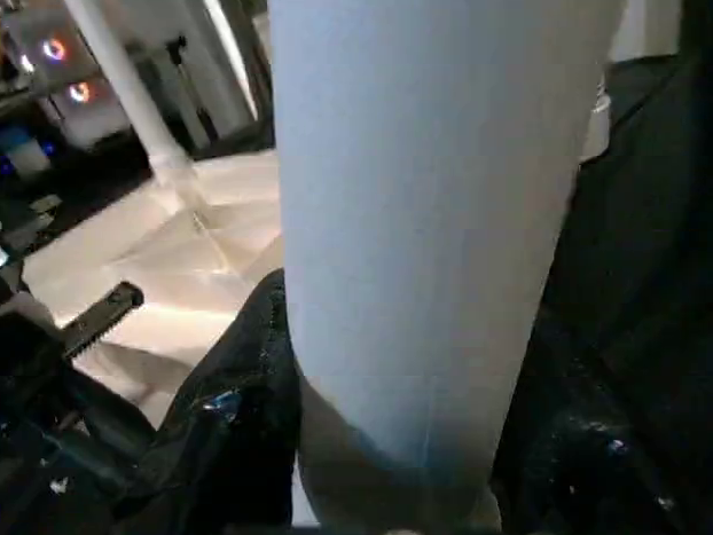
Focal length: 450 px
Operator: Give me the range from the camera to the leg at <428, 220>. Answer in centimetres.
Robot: 5.1 cm
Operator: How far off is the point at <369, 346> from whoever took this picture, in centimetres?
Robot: 5.9 cm
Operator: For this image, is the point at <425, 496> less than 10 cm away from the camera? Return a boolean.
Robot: True
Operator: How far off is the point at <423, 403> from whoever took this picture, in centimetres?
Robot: 6.3 cm
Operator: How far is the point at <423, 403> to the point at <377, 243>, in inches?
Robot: 1.0 in
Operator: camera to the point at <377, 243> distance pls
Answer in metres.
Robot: 0.053 m
